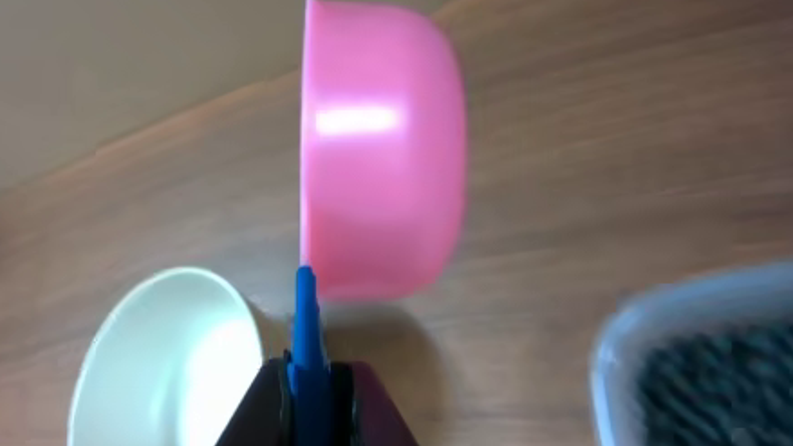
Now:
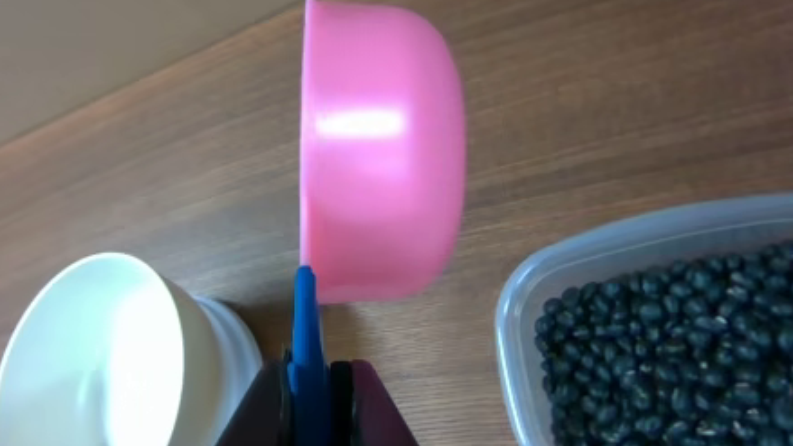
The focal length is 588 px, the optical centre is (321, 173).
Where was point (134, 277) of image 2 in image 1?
[213, 291]
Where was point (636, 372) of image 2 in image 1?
[749, 434]
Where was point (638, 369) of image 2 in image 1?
[751, 430]
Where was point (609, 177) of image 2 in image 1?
[718, 220]
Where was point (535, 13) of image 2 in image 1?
[637, 44]
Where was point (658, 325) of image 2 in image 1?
[776, 385]
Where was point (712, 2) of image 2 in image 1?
out of view
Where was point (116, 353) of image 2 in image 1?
[191, 365]
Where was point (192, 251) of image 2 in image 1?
[268, 269]
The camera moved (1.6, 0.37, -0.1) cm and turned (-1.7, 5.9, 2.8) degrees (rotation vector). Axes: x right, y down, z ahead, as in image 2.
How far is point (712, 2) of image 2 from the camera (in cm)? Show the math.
In image 1: out of view, so can't triangulate
Estimated depth ≈ 34.9 cm
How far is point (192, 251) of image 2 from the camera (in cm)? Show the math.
In image 1: (268, 269)
Lens distortion: small
Corrected for the turn = (268, 269) rotated by (1.7, -5.9, -2.8) degrees = (211, 256)
Shift in x = 211 - 192 = 19 px
Pixels from centre = 211 - 321 = -110 px
Depth = (focal length · move right - pixels from centre · move ahead) / shift = (588 · 1.6 - (-110) · (-0.1)) / 19 = (940.8 - 11) / 19 = 929.8 / 19 = 48.9 cm
